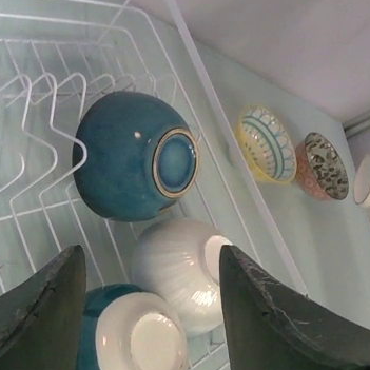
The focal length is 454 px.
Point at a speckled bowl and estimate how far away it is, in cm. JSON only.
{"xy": [325, 164], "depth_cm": 76.7}
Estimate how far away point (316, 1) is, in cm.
65.0
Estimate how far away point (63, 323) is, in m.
0.110
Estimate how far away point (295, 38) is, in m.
0.716
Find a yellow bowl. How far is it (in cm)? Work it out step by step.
Position in the image: (265, 142)
Edges: (250, 106), (283, 183)
Apparent size = sqrt((283 - 250)**2 + (183 - 106)**2) = 84 px
Physical size ~ 12.0 cm
Depth = focal length * physical size / apparent size = 454 * 12.0 / 84 = 64.9 cm
